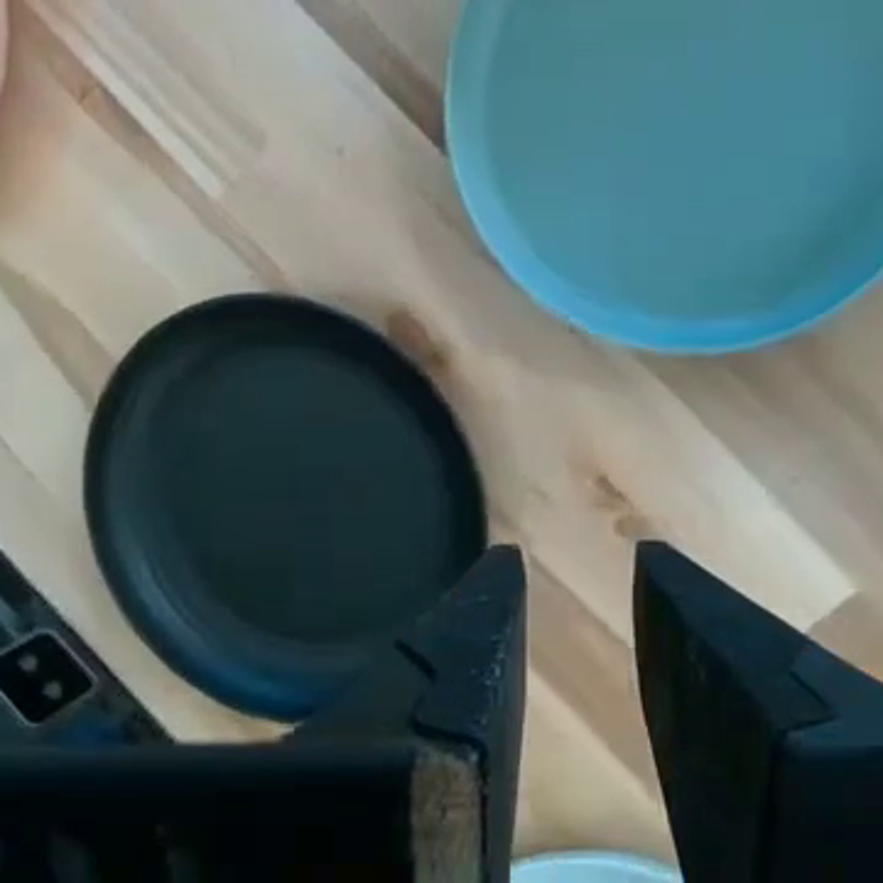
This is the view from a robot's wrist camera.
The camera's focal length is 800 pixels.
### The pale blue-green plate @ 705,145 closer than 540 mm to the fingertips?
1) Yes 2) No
1

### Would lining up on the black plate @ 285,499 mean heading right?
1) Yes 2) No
2

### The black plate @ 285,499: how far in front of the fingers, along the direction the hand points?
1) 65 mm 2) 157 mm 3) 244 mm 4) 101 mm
3

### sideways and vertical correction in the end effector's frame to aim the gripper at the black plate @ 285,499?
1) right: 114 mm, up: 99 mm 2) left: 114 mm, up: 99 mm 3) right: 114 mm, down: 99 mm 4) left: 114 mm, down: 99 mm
4

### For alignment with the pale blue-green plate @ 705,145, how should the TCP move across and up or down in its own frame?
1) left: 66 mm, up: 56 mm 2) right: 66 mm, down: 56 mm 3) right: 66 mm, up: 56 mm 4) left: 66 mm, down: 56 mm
3

